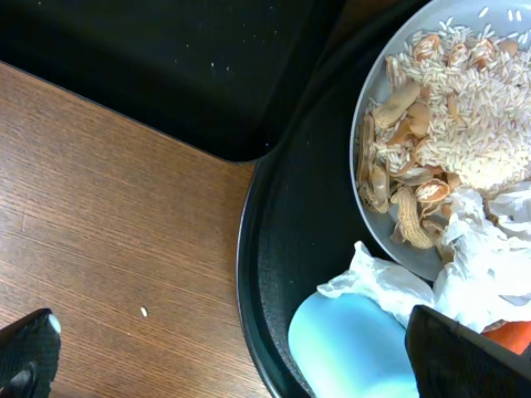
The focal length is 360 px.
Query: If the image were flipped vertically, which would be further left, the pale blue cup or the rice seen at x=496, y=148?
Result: The pale blue cup.
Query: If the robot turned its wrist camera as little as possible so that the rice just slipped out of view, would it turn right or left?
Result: Left.
